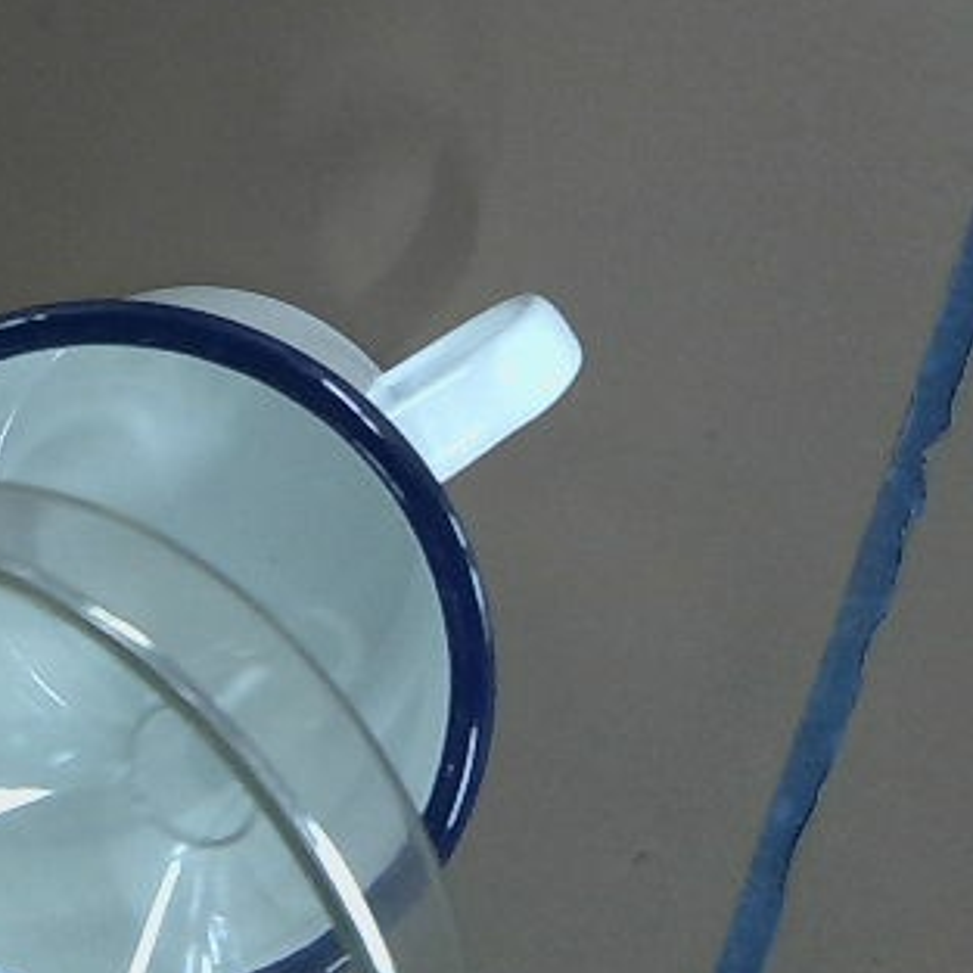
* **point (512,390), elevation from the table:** 6.3 cm
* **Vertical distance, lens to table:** 29.5 cm
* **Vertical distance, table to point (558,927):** 0.0 cm
